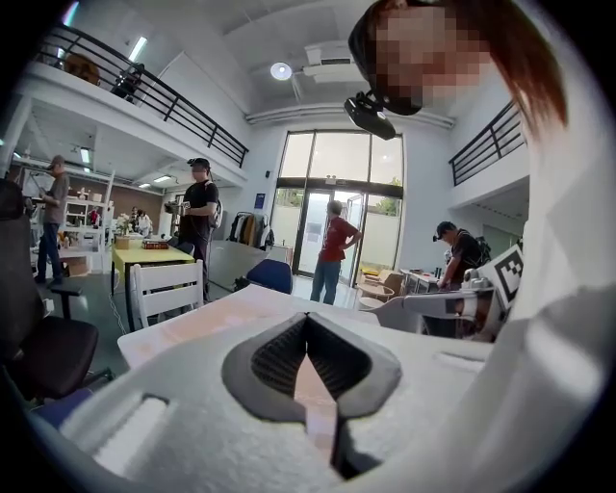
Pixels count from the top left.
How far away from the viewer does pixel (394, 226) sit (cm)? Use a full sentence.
Pixel (394, 226) sits 343.4 cm from the camera.

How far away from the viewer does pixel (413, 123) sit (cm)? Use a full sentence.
Pixel (413, 123) sits 293.5 cm from the camera.

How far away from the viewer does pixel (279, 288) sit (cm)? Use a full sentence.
Pixel (279, 288) sits 118.4 cm from the camera.

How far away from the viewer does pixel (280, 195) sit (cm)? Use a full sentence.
Pixel (280, 195) sits 423.4 cm from the camera.

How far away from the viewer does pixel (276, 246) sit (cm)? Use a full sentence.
Pixel (276, 246) sits 367.0 cm from the camera.

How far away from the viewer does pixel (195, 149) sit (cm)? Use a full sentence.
Pixel (195, 149) sits 237.5 cm from the camera.

